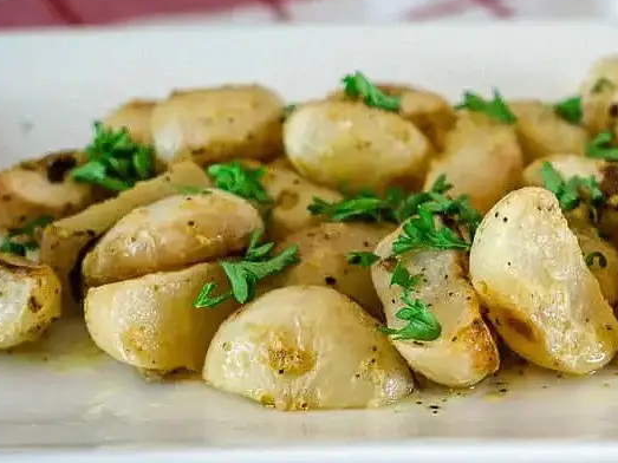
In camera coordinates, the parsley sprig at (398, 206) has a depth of 38.0 cm.
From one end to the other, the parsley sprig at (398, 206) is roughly 3.0 cm.
